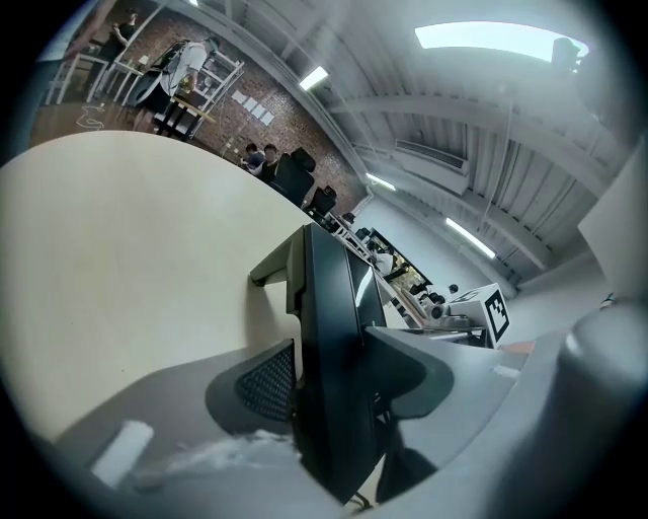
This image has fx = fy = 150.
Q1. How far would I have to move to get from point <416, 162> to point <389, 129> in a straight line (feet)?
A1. 3.2 ft.

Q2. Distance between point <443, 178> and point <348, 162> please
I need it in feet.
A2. 11.3 ft.

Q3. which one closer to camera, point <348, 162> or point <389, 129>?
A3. Point <389, 129>.

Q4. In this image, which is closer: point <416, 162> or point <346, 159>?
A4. Point <416, 162>.

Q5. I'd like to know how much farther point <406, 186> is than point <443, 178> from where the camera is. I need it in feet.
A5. 6.4 ft.

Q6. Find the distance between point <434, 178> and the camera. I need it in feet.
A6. 7.5 ft.

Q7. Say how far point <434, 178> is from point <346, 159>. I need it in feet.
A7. 10.2 ft.

